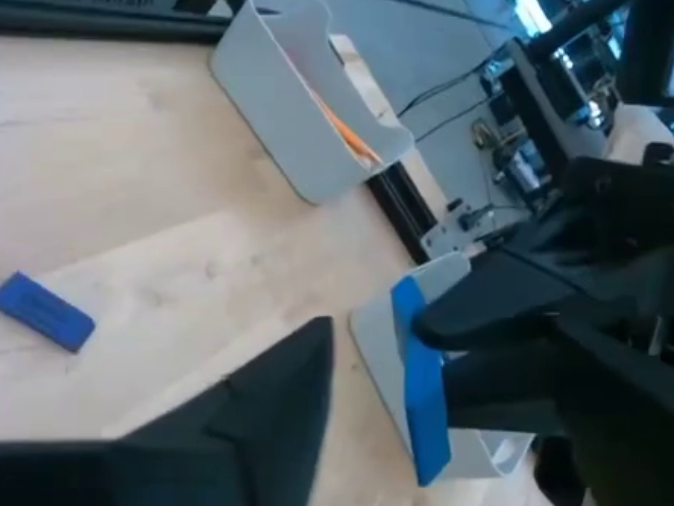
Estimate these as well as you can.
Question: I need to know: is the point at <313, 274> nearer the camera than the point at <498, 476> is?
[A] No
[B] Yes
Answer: [A]

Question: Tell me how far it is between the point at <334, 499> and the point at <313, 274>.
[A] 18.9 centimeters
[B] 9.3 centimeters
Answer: [A]

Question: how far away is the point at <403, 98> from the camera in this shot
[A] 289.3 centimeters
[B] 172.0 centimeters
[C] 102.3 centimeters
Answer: [A]

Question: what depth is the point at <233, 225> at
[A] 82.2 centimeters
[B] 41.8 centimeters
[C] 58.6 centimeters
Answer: [B]

